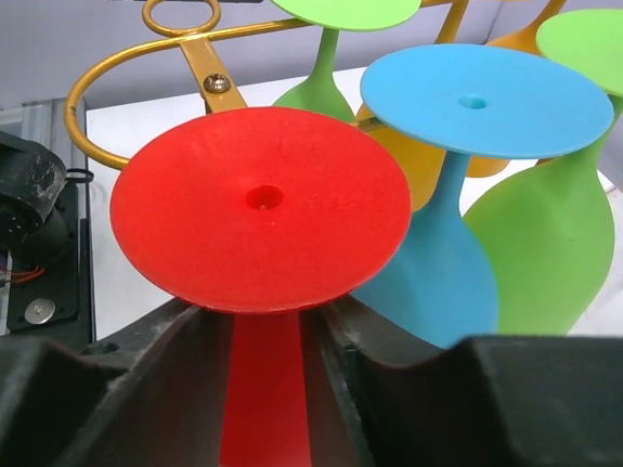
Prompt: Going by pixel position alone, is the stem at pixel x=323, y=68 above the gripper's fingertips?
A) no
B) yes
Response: B) yes

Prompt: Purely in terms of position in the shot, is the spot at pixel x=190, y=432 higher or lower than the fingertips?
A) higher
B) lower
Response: B) lower

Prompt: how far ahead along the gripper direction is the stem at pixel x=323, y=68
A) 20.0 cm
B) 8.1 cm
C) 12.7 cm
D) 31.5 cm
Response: C) 12.7 cm

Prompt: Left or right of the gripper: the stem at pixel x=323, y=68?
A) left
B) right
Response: B) right

